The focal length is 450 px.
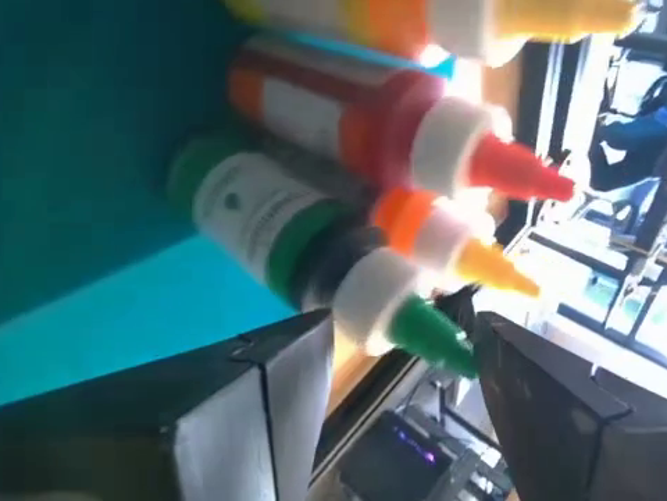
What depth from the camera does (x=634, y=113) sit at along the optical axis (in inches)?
102.37

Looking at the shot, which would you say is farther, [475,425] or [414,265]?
[475,425]

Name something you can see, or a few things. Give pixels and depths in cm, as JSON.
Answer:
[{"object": "red nozzle", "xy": [514, 167], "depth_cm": 11.4}]

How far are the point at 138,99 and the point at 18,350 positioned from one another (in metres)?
0.092

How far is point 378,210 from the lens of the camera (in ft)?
0.475

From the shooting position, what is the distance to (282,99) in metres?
0.148

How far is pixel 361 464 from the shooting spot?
276.7 cm

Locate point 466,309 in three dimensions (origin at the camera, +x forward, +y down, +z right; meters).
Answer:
(0.382, 0.051, 0.115)

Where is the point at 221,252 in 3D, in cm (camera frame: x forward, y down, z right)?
(20.0, 0.1, -4.8)

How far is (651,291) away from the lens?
3.381 m

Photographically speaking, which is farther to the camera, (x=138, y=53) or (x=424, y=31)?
(x=138, y=53)

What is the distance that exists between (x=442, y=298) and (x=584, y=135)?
0.243 metres

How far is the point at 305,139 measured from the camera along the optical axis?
0.487 ft

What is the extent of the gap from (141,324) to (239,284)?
4.6cm

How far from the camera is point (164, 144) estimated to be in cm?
15.9

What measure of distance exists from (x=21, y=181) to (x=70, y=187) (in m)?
0.013

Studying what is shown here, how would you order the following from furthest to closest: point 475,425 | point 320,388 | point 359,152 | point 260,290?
point 475,425 → point 260,290 → point 359,152 → point 320,388

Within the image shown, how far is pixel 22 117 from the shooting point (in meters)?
0.129
